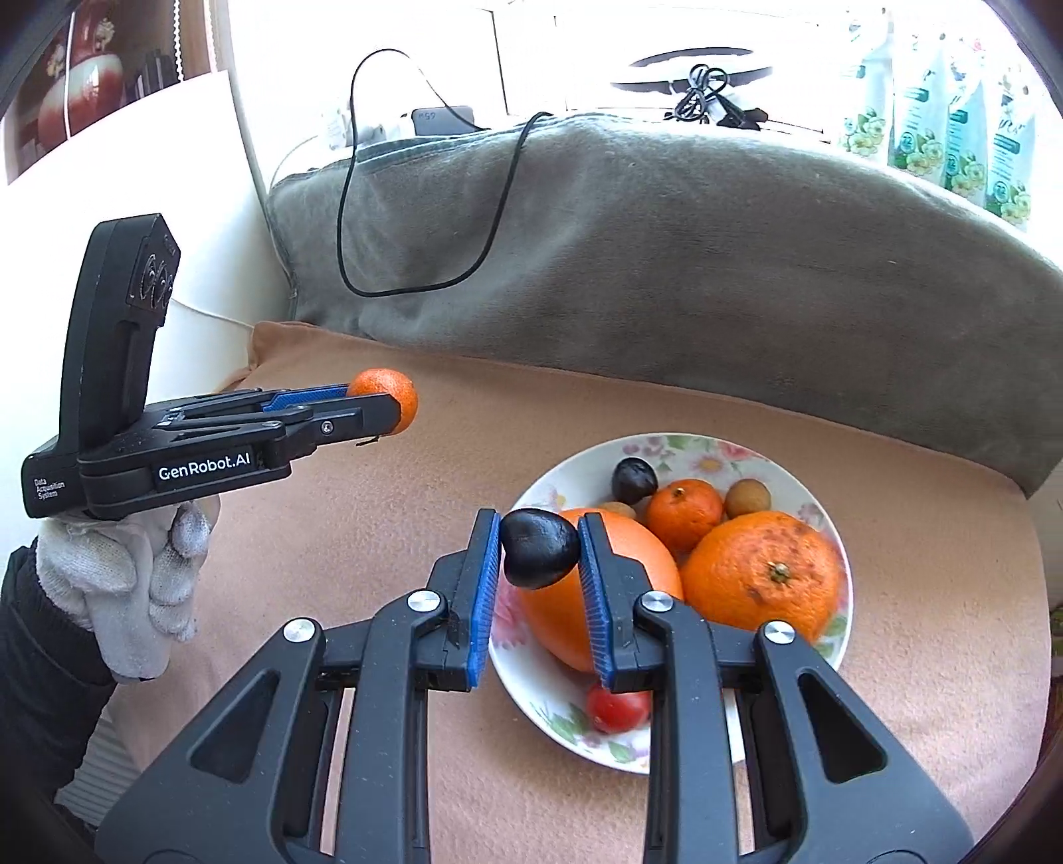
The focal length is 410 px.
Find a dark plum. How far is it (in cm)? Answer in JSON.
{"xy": [540, 549], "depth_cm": 10.3}
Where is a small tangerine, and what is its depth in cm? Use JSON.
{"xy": [685, 512], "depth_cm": 18.4}
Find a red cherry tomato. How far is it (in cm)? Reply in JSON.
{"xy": [618, 708], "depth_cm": 12.2}
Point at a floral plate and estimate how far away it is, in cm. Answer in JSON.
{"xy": [559, 692], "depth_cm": 14.4}
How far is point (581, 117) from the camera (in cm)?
20.1
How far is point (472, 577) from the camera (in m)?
0.083
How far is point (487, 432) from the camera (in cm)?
29.5
